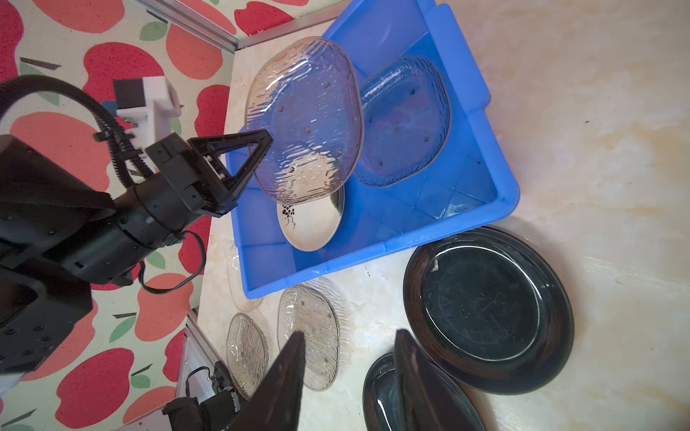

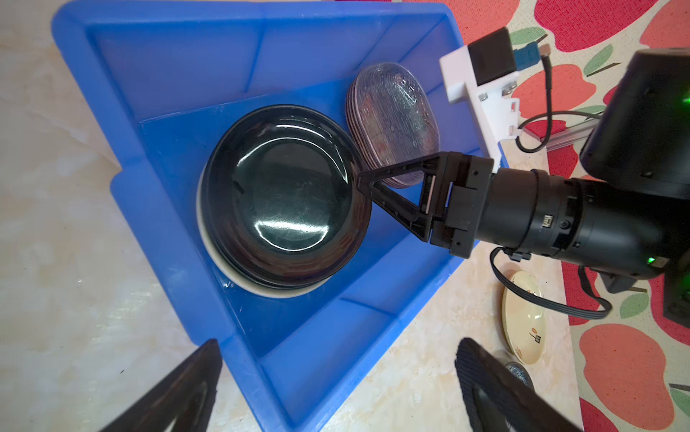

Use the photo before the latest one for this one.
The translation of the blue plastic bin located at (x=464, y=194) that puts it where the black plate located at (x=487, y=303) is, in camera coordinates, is 16 mm to the right, 108 mm down and 18 mm back.
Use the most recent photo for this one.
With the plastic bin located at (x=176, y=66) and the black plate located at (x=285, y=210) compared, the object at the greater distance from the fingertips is the plastic bin.
